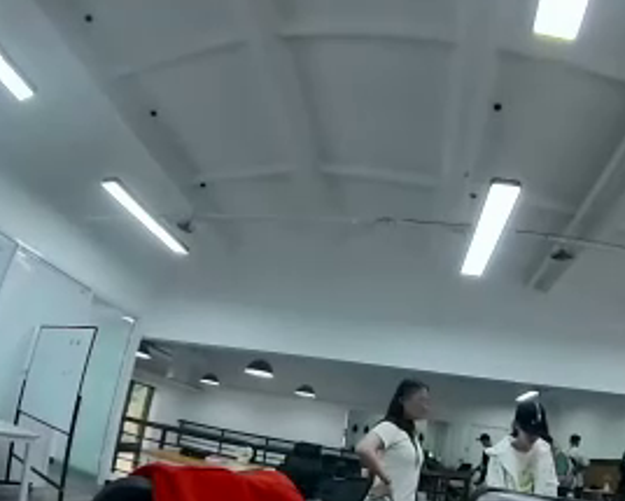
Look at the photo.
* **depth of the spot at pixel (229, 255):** 5.23m
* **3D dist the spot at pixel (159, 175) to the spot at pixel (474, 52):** 3.20m
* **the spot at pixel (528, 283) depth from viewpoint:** 4.00m
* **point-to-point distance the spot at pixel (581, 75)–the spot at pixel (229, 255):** 4.58m
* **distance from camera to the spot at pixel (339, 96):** 3.04m
